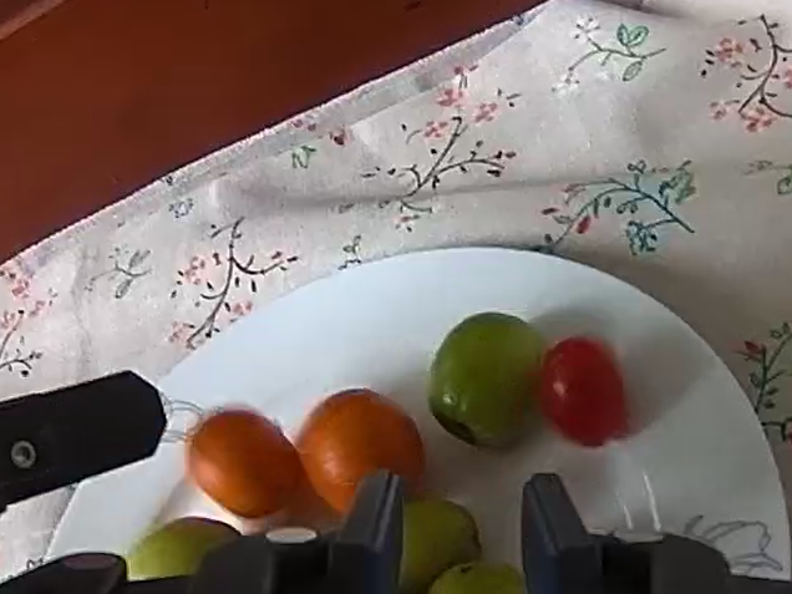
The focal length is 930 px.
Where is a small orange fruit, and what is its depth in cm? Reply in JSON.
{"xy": [245, 465], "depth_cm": 22.3}
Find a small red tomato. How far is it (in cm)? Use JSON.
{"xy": [584, 404], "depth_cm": 21.4}
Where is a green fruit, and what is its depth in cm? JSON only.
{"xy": [487, 359], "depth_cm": 22.2}
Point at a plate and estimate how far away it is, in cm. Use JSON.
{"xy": [695, 471], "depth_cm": 20.0}
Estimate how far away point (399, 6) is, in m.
0.334
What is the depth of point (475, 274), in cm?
26.3
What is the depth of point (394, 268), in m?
0.277
